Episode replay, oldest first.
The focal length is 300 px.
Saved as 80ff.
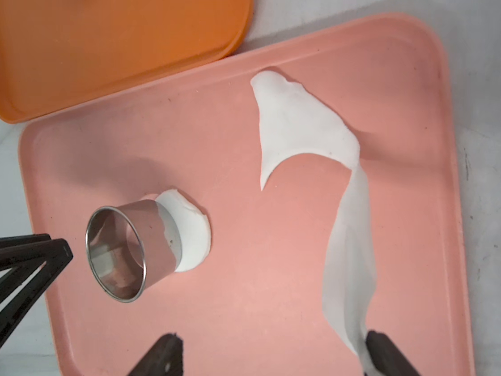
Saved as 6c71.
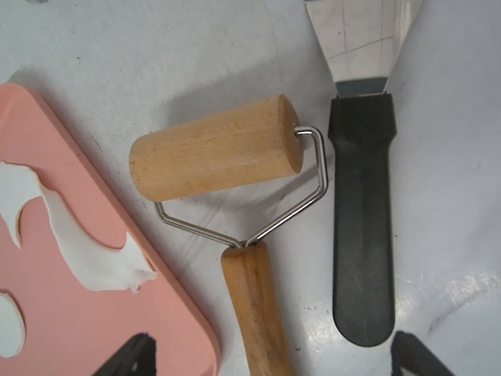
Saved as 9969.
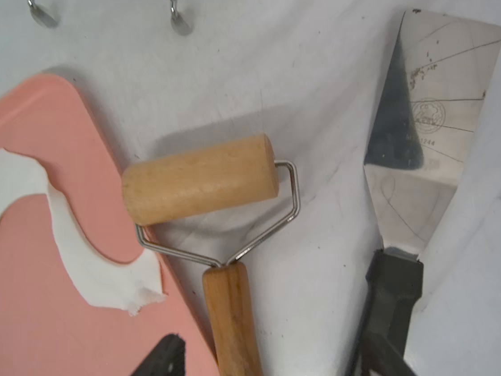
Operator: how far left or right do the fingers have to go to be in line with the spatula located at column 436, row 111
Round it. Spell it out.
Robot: Right eleven centimetres
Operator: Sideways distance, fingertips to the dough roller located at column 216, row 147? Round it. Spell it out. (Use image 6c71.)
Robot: Left three centimetres
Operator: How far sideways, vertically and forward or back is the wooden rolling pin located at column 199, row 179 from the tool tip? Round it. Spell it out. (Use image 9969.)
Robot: Left five centimetres / up one centimetre / forward nine centimetres
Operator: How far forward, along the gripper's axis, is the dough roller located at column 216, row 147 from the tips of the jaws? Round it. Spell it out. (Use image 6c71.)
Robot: Eight centimetres
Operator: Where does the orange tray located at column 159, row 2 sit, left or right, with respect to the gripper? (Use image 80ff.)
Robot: Left
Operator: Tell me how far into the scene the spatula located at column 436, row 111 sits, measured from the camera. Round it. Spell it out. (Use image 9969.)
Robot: Twenty centimetres
